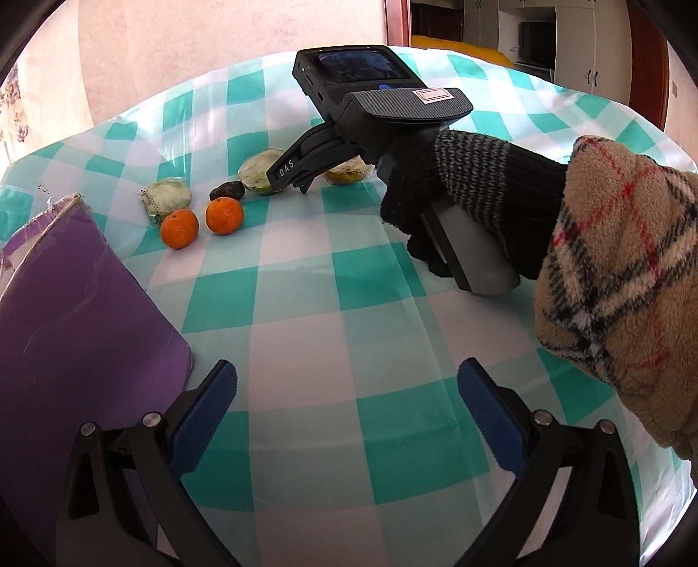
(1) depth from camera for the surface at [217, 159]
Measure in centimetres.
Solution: 29.2
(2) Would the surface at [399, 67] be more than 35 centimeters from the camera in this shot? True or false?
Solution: False.
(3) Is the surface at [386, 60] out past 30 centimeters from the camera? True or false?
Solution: False.
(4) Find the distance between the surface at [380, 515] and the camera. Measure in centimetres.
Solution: 8.7
